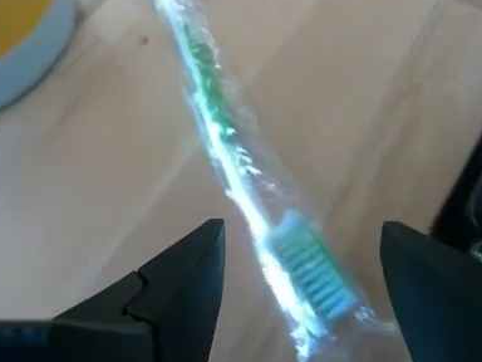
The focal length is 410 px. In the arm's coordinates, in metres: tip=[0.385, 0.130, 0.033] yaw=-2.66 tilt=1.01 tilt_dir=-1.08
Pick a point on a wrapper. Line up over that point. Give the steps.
Wrapper: at (335, 326)
Spot straight below the gripper: (300, 262)
Error right in the picture ≈ 0.008 m
Error up in the picture ≈ -0.017 m
Picture right, in the arm's axes = (cos(yaw), sin(yaw)) = (cos(-2.66), sin(-2.66)) = (-0.886, -0.463)
Picture up, in the arm's axes = (-sin(yaw), cos(yaw)) = (0.463, -0.886)
Move = error right * picture right + error up * picture up = 0.008 * (-0.886, -0.463) + (-0.017) * (0.463, -0.886) = (-0.015, 0.011) m
Goal = tip + move = (0.385, 0.130) + (-0.015, 0.011) = (0.370, 0.141) m
Distance to move = sqrt((-0.015)^2 + 0.011^2) = 0.019 m
Lined up to begin with (within 0.02 m)? 0.019 < 0.02, so yes
